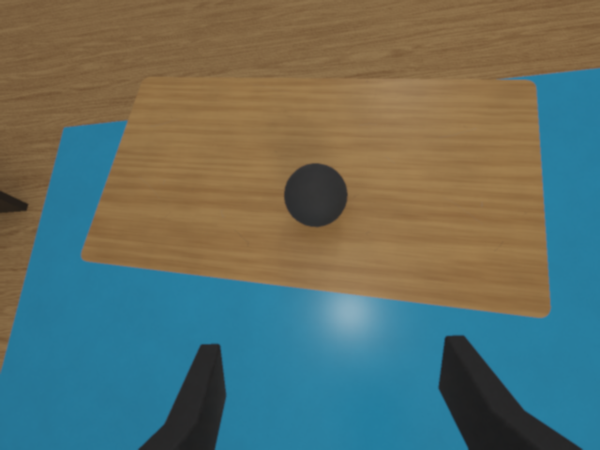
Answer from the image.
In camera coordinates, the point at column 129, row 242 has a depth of 0.45 metres.
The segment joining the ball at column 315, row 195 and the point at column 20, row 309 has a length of 0.38 metres.
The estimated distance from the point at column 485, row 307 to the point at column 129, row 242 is 0.40 metres.
